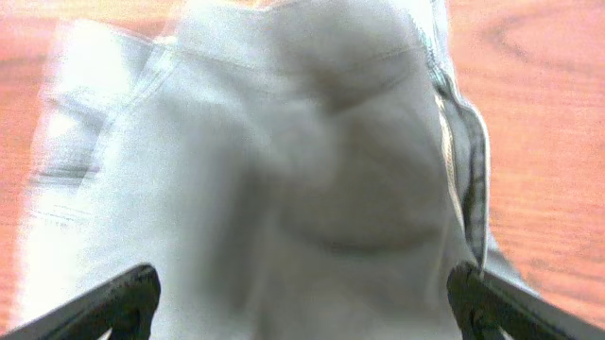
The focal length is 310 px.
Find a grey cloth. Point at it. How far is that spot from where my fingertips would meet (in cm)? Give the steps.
Where the fingertips would meet: pixel (302, 279), depth ≈ 9.5 cm
Grey cloth: pixel (252, 141), depth ≈ 22.9 cm
Ahead = object depth − fingertip depth = 22.9 − 9.5 = 13.4 cm
Right of the fingertips ≈ -3.8 cm
Down from the fingertips ≈ -5.5 cm
Total distance = √(ahead² + right² + down²) = √(13.4² + (-3.8)² + (-5.5)²) = 15.0 cm
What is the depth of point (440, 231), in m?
0.192
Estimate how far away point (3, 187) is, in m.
0.243
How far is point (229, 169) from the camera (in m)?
0.223
